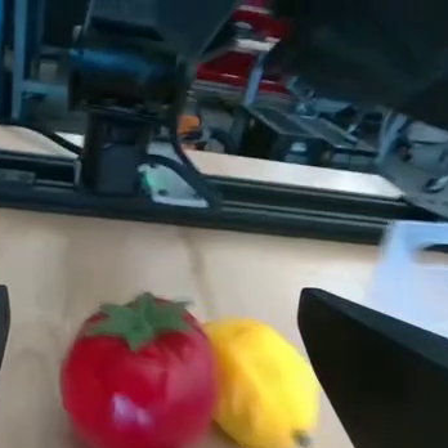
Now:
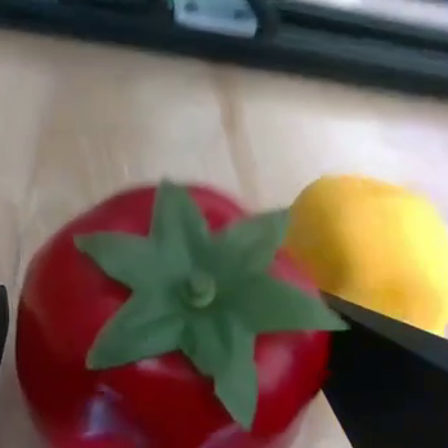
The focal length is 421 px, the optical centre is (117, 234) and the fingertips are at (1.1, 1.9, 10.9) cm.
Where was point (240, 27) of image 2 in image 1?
[196, 204]
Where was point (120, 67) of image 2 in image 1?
[119, 233]
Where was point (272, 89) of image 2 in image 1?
[226, 243]
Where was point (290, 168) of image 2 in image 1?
[240, 297]
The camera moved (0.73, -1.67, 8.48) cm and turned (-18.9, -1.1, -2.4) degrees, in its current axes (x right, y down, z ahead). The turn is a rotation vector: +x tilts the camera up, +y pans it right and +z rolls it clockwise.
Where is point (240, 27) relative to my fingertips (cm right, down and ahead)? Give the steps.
In image 1: (196, 204)
Lens distortion: small
Without the rotation = (196, 204) rotated by (18.9, 1.1, 2.4) degrees = (216, 59)
Shift in y = 59 − 27 = 32 px
Pixels from centre = 59 − 234 = -175 px
Depth = (focal length × move down − pixels from centre × move ahead) / shift = (421 × (-1.67) − (-175) × 8.48) / 32 = (-703.07 − (-1484)) / 32 = 780.93 / 32 = 24.4 cm
Right of the camera ≈ 7.1 cm
Down from the camera ≈ -12.1 cm
Offset = (right, down, depth) − fingertips = (7.1, -12.1, 24.4) − (1.1, 1.9, 10.9) = (6.0, -14.0, 13.5) cm
Is that point where the fingertips would close? no
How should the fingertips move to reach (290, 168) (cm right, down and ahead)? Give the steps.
In image 1: (240, 297)
Lens distortion: small
Without the rotation = (240, 297) rotated by (18.9, 1.1, 2.4) degrees = (249, 162)
Shift in x = 249 − 290 = -41 px
Pixels from centre = 249 − 117 = 132 px
Depth = (focal length × move right − pixels from centre × move ahead) / shift = (421 × 0.73 − 132 × 8.48) / (-41) = (307.33 − 1119.36) / (-41) = -812.03 / (-41) = 19.8 cm
Right of the camera = (x − centre x) × depth / focal length = (290 − 117) × 19.8 / 421 = 8.1 cm
Down from the camera = (y − centre y) × depth / focal length = (168 − 234) × 19.8 / 421 = -3.1 cm
Offset = (right, down, depth) − fingertips = (8.1, -3.1, 19.8) − (1.1, 1.9, 10.9) = (7.0, -5.0, 8.9) cm
Is that point where the fingertips would close? no
